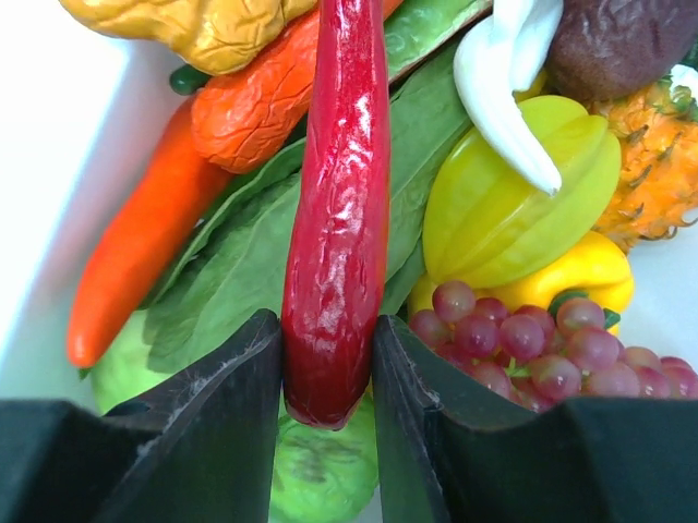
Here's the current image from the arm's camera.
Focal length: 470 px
which farther the spot at (404, 268) or the spot at (350, 88):
spot at (404, 268)
depth of the spot at (16, 104) (millimetres):
147
the spot at (310, 489) farther than the spot at (223, 286) by (millimetres):
32
estimated depth of the spot at (477, 324) (millimetres):
191
3D dist the spot at (223, 286) to the spot at (350, 88) (millimetres):
86
the spot at (60, 298) observed depth (millimetres):
165
line length the spot at (477, 324) to the spot at (404, 268) (millimetres):
42
